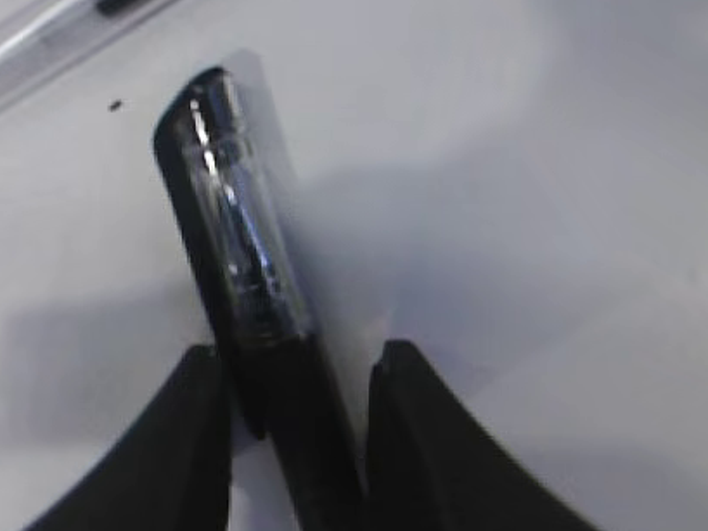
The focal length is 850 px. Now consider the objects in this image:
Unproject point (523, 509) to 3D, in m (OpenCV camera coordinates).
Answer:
(0.015, 0.022, 0.080)

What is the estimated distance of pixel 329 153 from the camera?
11.9 centimetres

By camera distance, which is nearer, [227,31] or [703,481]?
[227,31]

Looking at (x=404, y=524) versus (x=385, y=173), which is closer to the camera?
(x=404, y=524)

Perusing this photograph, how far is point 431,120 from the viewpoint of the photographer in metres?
0.119

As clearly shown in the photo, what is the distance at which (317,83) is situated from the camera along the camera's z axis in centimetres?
11.7

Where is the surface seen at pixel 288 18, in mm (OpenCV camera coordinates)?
(-9, -34, 114)

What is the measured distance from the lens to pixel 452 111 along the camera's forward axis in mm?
120

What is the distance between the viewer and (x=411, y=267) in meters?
0.124

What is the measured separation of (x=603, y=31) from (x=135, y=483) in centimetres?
8.5

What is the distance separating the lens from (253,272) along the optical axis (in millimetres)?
114

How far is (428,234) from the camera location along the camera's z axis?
0.404 ft

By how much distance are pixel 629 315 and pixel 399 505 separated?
5.1 centimetres

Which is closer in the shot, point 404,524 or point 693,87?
point 404,524

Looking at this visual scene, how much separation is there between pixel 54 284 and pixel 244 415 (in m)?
0.033

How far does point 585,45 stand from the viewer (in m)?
0.119

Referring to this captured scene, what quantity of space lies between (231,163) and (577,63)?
51mm

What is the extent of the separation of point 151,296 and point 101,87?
30 mm

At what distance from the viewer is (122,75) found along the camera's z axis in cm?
11.4

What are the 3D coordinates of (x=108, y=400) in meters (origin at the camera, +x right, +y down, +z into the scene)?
(-0.036, 0.020, 0.124)

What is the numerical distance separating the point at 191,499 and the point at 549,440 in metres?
0.066
